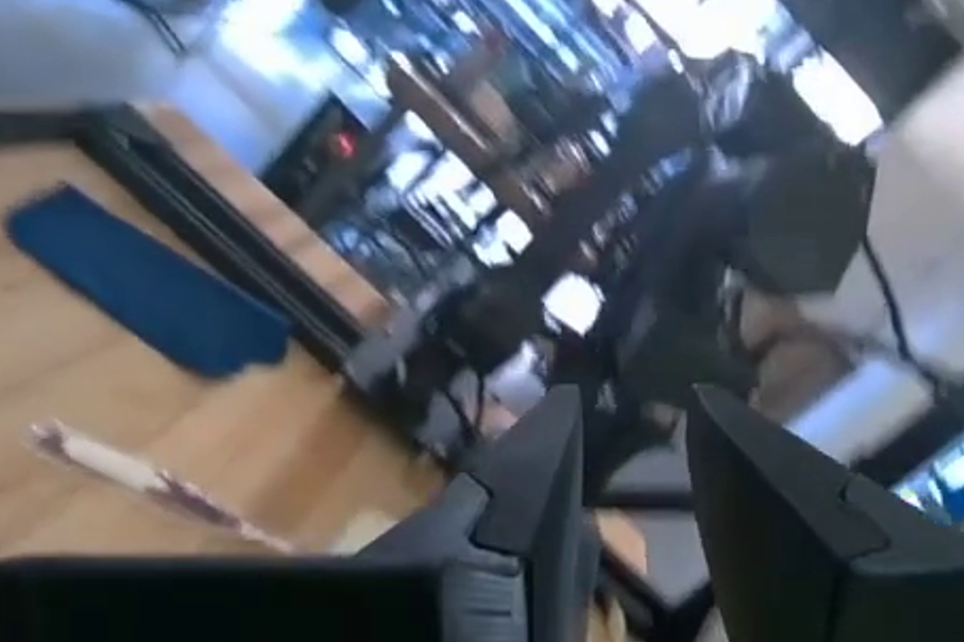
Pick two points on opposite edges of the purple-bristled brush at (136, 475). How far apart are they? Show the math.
Physical span ~ 16.5 cm
Opposite edges: (33, 430), (293, 545)
Span in pixels = sqrt((293 - 33)**2 + (545 - 430)**2) = 284 px
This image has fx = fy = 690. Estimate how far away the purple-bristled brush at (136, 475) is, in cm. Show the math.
Depth = focal length * physical span / span in pixels = 690 * 16.5 / 284 = 40.1 cm
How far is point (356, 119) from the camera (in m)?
2.429
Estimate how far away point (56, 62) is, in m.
2.200
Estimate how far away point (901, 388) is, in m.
4.370
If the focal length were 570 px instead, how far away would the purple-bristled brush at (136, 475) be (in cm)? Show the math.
Depth = focal length * physical span / span in pixels = 570 * 16.5 / 284 = 33.1 cm
